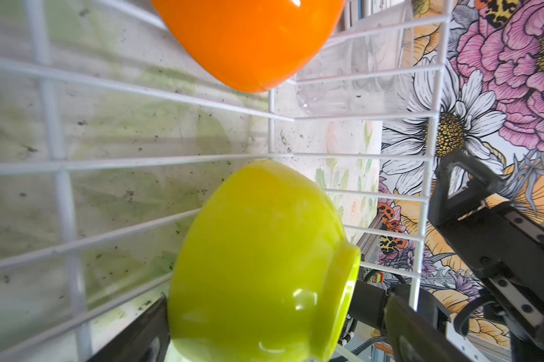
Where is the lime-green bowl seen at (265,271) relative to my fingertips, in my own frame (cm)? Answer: left by 0.5, up by 2.6 and back by 0.3
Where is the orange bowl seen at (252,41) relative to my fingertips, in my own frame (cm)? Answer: left by 1.0, up by 9.8 and forward by 4.7
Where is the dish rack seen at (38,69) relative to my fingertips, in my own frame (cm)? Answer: left by 8.6, up by 8.8 and forward by 2.7
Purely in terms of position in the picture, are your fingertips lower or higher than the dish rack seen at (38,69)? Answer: lower
